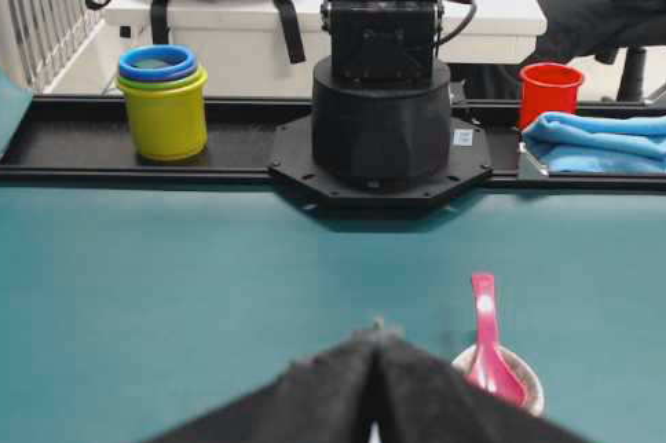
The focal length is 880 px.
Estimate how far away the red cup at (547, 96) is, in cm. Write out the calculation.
True size ≈ 5.7 cm
Edge pixels: (519, 96), (577, 96)
Size in pixels = 577 - 519 = 58 px
Depth = focal length * true size / size in pixels = 880 * 5.7 / 58 = 86.5 cm
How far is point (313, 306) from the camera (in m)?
0.600
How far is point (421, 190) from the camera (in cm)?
70.8
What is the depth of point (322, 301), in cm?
60.3
